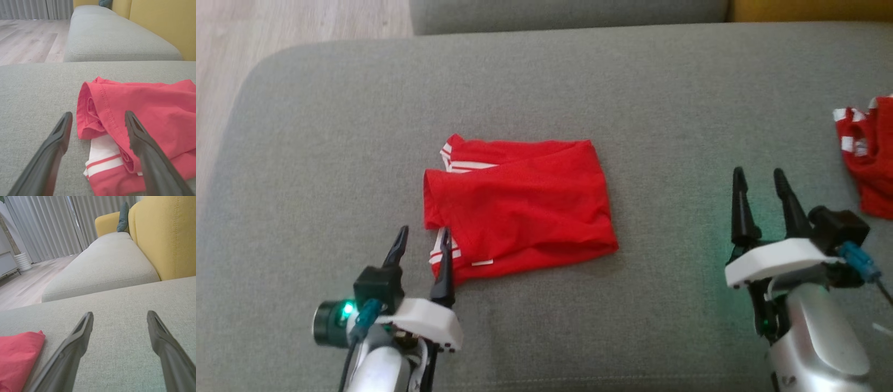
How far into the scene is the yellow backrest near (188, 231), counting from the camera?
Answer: Approx. 39 centimeters
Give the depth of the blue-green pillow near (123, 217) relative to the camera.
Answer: Approx. 213 centimeters
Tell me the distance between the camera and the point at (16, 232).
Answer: Approx. 363 centimeters
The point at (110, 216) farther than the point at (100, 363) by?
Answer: Approx. 227 centimeters
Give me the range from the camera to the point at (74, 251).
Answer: Approx. 379 centimeters
